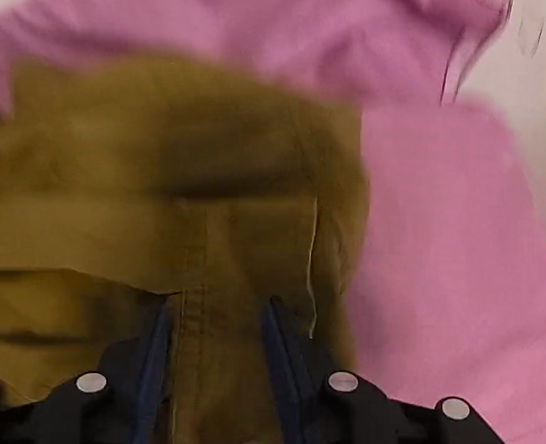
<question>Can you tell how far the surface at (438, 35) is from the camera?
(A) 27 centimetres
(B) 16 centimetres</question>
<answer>(A)</answer>
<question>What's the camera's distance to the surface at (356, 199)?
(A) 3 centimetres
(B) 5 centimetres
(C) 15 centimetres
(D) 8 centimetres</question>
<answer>(C)</answer>
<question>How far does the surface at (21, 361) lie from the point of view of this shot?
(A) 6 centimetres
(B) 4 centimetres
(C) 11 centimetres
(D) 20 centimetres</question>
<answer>(C)</answer>
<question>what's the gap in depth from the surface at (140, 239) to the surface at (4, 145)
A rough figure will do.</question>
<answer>3 centimetres</answer>
